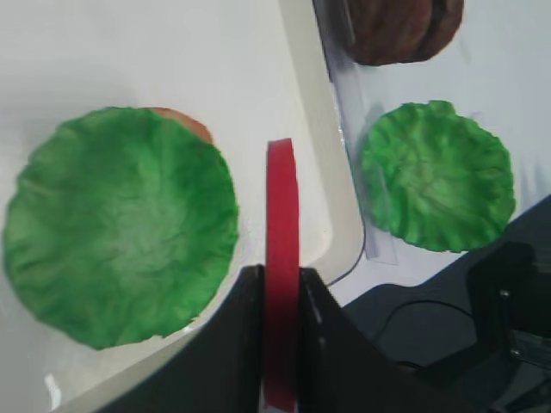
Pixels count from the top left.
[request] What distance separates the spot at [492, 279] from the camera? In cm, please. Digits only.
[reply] 43.9
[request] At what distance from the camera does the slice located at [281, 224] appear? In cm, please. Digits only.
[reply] 9.8
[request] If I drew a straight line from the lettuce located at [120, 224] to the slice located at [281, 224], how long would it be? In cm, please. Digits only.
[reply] 14.3
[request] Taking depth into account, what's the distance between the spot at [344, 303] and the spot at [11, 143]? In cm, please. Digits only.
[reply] 25.2
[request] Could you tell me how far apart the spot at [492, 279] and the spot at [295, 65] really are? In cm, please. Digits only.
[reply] 31.1
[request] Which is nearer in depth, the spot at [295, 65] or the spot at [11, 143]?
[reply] spot at [11, 143]
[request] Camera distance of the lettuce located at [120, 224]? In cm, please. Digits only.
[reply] 21.6
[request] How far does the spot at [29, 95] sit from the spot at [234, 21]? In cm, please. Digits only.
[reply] 13.0
